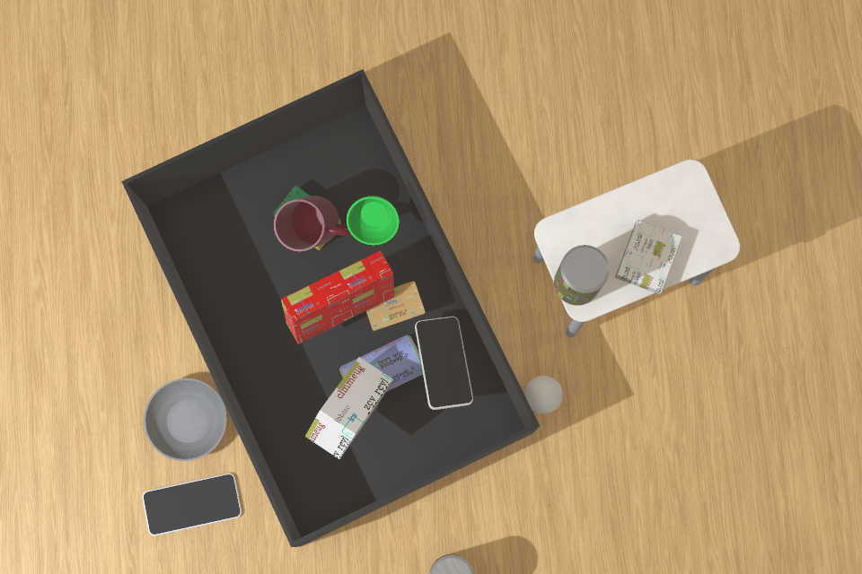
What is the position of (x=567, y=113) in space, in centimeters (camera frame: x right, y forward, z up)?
(22.2, 249.3, 28.1)

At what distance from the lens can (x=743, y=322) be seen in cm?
243.9

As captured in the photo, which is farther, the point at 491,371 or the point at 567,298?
the point at 491,371

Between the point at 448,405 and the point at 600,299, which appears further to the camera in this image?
the point at 448,405

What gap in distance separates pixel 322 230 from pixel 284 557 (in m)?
0.511

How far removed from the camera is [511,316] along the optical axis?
244.0 centimetres

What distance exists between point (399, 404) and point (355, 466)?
0.119 m

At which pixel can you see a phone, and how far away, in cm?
[444,362], 235.7 cm

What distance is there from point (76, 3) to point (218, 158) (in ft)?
1.267

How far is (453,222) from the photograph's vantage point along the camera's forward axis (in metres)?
2.465

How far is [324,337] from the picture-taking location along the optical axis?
243.2 cm

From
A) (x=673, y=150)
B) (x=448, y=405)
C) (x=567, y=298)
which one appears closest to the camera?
(x=567, y=298)

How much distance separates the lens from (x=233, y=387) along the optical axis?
95.25 inches

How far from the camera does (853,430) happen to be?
2411 millimetres

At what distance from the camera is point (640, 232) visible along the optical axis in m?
2.182

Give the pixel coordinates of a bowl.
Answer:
(373, 220)

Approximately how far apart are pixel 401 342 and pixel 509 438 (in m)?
0.248

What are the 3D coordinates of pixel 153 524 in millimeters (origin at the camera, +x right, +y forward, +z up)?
(-428, 2380, -367)

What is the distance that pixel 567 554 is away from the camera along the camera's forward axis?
2381mm
